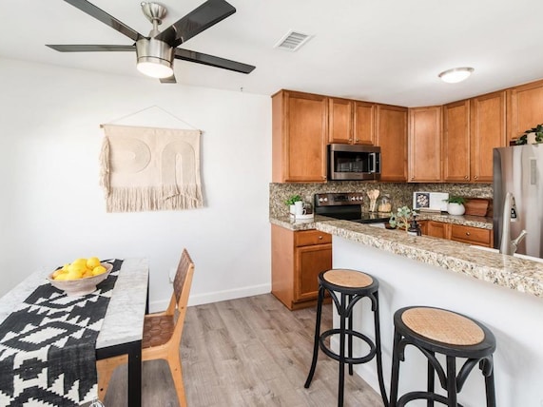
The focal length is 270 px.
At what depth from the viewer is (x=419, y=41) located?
206 centimetres

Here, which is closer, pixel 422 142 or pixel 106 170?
pixel 106 170

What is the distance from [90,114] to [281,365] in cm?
282

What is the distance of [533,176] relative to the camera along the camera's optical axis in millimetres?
2478

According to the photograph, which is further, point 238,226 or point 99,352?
point 238,226

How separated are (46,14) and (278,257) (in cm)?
285

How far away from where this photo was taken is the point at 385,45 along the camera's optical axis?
211cm

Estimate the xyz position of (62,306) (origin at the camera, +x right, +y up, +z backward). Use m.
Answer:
(-1.08, -0.53, -1.36)

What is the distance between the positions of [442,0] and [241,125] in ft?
6.96

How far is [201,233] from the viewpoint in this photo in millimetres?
3051

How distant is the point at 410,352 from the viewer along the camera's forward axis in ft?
4.98

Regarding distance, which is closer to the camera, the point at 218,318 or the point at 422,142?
the point at 218,318

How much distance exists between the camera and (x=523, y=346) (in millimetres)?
1049

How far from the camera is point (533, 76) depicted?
272 centimetres

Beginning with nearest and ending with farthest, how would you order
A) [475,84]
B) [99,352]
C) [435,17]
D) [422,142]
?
[99,352]
[435,17]
[475,84]
[422,142]

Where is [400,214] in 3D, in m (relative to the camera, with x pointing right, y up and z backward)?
(0.93, -0.08, -1.97)

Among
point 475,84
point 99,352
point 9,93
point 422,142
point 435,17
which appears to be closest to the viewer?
point 99,352

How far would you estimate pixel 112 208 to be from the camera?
8.67 ft

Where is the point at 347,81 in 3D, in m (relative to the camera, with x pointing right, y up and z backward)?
(0.80, 1.28, -2.85)

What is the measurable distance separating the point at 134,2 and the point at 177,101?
1.35 meters

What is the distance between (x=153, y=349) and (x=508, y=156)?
342 centimetres

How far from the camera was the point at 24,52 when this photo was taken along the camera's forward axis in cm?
217

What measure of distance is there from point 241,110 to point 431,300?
268cm
